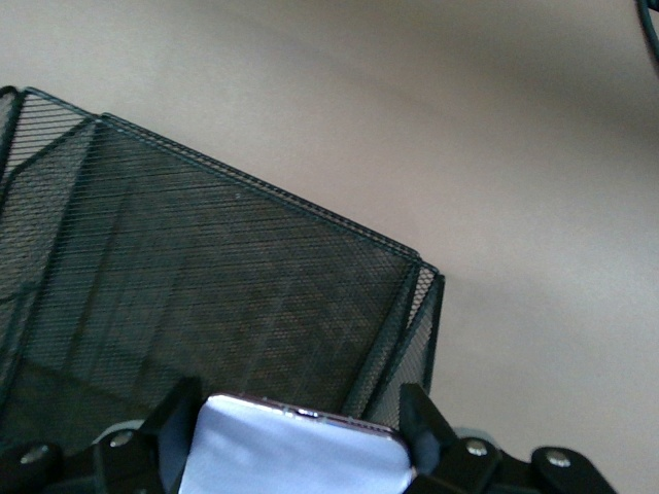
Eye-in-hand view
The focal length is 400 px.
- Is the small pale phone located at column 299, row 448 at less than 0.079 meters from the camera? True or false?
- False
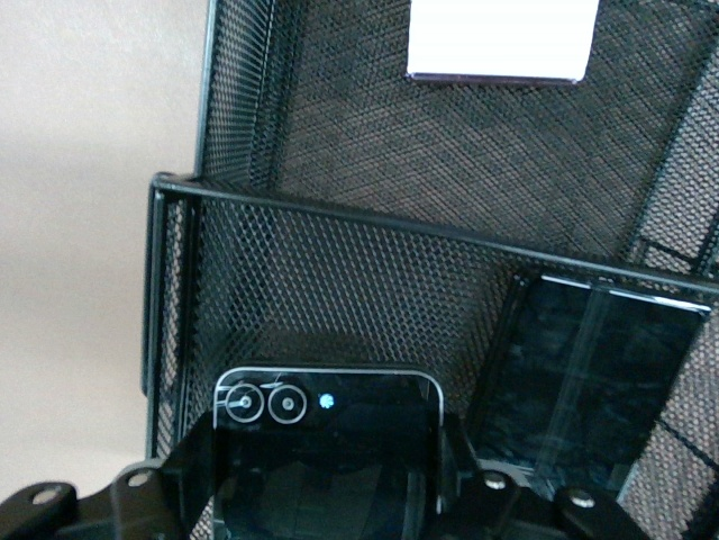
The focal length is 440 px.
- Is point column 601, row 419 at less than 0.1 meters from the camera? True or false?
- False
